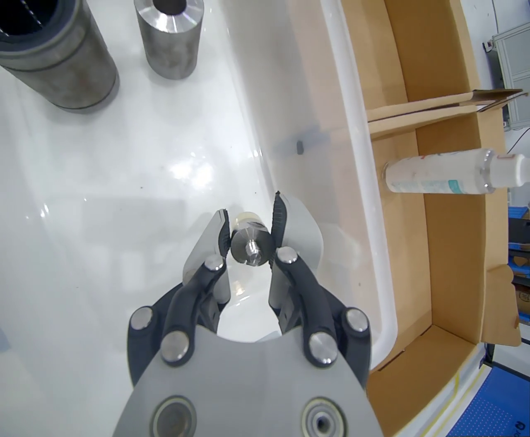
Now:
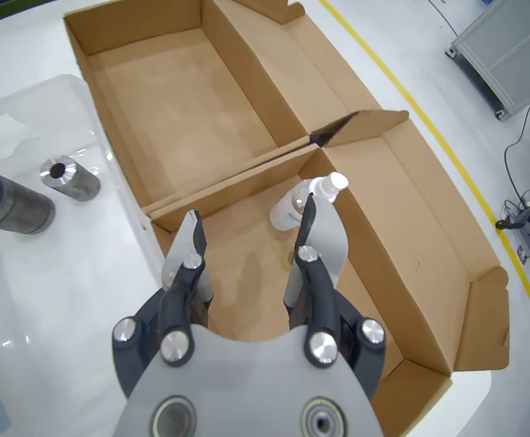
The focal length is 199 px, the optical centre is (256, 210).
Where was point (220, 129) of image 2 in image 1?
[355, 36]
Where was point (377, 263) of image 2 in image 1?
[464, 245]
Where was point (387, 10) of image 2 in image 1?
out of view
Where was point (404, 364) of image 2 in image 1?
[432, 329]
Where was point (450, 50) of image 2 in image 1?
[488, 43]
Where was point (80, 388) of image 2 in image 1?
hidden
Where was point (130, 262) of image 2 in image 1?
[232, 191]
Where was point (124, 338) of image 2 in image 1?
on the gripper
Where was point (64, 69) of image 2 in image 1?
out of view
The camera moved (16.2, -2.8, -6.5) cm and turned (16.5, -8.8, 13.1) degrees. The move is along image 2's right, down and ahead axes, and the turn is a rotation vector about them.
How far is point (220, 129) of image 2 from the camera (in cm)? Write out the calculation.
Match in image 1: (355, 36)
Lens distortion: too large to triangulate
Depth by eye: about 30.4 cm
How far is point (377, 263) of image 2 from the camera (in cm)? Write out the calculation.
Match in image 1: (464, 245)
Lens distortion: too large to triangulate
Depth by eye: about 24.3 cm
